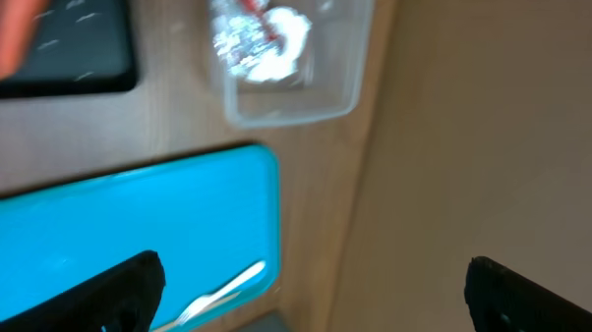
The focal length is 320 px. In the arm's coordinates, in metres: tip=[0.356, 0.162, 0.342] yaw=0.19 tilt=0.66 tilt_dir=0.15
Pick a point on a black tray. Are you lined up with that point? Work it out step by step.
Black tray: at (80, 62)
Spot straight below the gripper: (115, 67)
Error right in the image ≈ -0.030 m
Error up in the image ≈ 0.010 m
Image right, in the arm's axes = (cos(yaw), sin(yaw)) = (cos(0.19), sin(0.19)) = (0.982, 0.189)
Image up, in the arm's axes = (-sin(yaw), cos(yaw)) = (-0.189, 0.982)
Move = error right * image right + error up * image up = -0.030 * (0.982, 0.189) + 0.010 * (-0.189, 0.982) = (-0.031, 0.004) m
Target = tip + move = (0.356, 0.162) + (-0.031, 0.004) = (0.325, 0.166) m
Length of the move = sqrt((-0.031)^2 + 0.004^2) = 0.031 m
Lined up (within 0.02 m)? 0.031 >= 0.02, so no
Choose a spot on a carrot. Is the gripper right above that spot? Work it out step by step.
Carrot: at (31, 4)
Spot straight below the gripper: (115, 67)
Error right in the image ≈ -0.050 m
Error up in the image ≈ 0.063 m
Image right, in the arm's axes = (cos(yaw), sin(yaw)) = (cos(0.19), sin(0.19)) = (0.982, 0.189)
Image up, in the arm's axes = (-sin(yaw), cos(yaw)) = (-0.189, 0.982)
Move = error right * image right + error up * image up = -0.050 * (0.982, 0.189) + 0.063 * (-0.189, 0.982) = (-0.061, 0.052) m
Target = tip + move = (0.356, 0.162) + (-0.061, 0.052) = (0.295, 0.214) m
Length of the move = sqrt((-0.061)^2 + 0.052^2) = 0.080 m
Lined up (within 0.02 m)? 0.080 >= 0.02, so no
